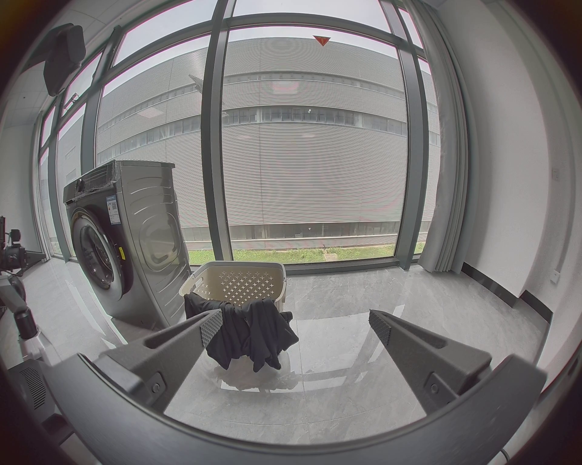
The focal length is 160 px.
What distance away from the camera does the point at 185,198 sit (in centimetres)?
100.7

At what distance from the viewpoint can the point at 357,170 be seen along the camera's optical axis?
103.3 cm

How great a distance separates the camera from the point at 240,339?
17.44 inches

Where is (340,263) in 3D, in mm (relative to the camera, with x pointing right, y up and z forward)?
(402, -247, 1233)

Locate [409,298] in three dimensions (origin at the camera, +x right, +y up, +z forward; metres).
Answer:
(0.770, -0.429, 0.834)

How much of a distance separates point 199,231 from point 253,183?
547 millimetres

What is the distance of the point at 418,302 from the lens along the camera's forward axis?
783 mm

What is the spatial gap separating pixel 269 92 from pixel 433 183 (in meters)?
1.492

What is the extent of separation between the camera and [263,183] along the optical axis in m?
1.026

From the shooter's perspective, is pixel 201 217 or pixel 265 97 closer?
pixel 265 97

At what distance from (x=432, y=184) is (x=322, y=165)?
1018mm

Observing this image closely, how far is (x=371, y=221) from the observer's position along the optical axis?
1.164 m

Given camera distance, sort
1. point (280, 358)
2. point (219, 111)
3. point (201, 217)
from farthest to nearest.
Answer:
point (201, 217) > point (219, 111) > point (280, 358)

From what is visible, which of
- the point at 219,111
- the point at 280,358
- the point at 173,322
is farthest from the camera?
the point at 219,111

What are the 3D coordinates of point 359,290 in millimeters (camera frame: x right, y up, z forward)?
(459, -388, 966)

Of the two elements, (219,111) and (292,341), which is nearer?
(292,341)

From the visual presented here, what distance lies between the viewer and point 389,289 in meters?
0.945

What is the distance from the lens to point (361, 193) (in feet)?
3.575

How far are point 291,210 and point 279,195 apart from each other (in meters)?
0.131

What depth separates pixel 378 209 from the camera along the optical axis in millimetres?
1138

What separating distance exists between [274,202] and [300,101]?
719 mm

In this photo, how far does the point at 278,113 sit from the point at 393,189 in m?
1.014

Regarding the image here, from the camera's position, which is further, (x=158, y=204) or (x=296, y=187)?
(x=296, y=187)
